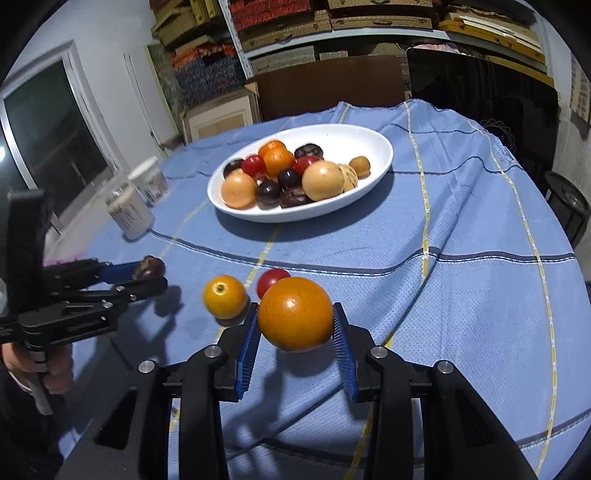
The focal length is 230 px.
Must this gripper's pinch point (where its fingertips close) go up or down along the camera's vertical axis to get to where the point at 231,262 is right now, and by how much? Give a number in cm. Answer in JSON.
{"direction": "up", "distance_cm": 2.5}

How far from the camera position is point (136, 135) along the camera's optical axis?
3.550 ft

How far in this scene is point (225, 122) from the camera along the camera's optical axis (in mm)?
1247

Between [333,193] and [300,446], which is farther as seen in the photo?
[333,193]

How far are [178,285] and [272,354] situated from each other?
0.462ft

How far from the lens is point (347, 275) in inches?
7.47

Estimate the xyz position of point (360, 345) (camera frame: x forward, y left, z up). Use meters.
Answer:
(0.080, -0.024, -0.036)

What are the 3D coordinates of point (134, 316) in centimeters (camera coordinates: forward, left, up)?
(21.4, 19.6, -7.8)

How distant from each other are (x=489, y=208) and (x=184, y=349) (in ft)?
1.126

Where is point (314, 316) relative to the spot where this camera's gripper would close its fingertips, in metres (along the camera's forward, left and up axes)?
(-0.031, -0.007, 0.008)

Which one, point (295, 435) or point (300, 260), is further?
point (300, 260)

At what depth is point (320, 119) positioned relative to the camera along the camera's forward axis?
1.619ft

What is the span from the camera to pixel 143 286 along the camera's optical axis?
162 mm

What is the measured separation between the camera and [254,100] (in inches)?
44.02

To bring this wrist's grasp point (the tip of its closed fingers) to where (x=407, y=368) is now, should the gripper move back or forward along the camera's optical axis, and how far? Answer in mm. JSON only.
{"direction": "back", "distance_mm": 61}

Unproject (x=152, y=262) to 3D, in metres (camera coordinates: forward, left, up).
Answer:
(0.184, 0.137, -0.010)

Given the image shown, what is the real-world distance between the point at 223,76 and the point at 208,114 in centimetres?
29.5

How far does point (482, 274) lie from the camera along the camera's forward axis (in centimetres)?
14.4

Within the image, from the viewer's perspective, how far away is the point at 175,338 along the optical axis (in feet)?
0.604

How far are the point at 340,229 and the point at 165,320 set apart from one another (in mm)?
206

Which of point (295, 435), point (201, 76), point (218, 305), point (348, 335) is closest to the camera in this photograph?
point (348, 335)

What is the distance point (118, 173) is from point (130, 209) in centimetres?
125.6

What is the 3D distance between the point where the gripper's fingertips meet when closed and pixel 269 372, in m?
0.059

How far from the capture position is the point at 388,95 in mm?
921

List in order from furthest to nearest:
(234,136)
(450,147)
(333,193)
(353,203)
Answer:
(234,136) → (450,147) → (353,203) → (333,193)

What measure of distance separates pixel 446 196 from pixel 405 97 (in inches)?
43.82

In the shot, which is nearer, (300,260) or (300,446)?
(300,446)
